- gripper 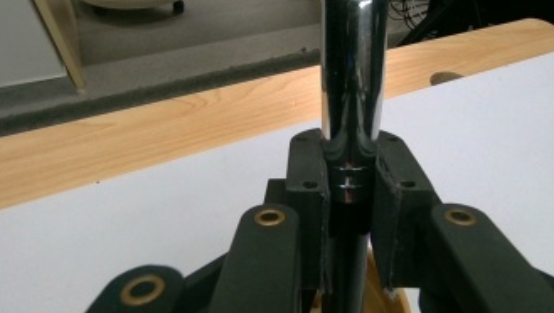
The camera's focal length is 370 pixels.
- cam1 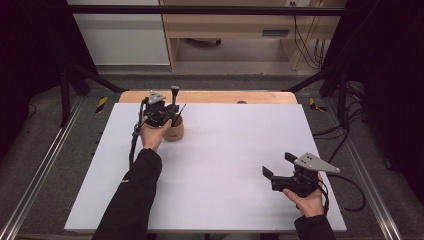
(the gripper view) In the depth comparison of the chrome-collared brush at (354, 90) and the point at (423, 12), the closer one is the chrome-collared brush at (354, 90).
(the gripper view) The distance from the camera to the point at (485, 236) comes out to 63mm.
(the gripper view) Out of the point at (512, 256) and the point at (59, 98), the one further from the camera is the point at (59, 98).
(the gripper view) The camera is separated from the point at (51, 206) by 245mm.
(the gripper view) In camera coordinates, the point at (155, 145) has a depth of 308mm.
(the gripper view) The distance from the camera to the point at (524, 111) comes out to 317mm.
